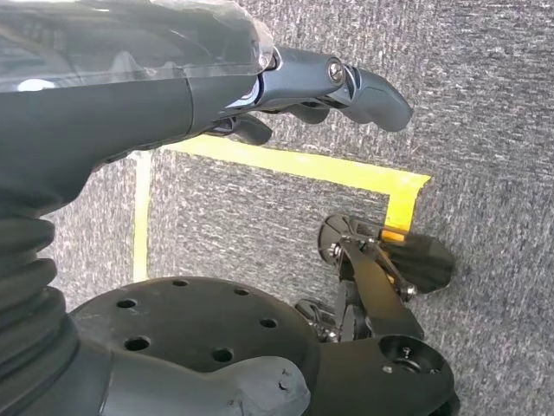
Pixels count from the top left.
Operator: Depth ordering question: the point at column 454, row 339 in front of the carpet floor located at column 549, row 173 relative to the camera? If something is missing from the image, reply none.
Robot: No.
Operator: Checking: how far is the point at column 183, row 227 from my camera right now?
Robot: 68 centimetres.
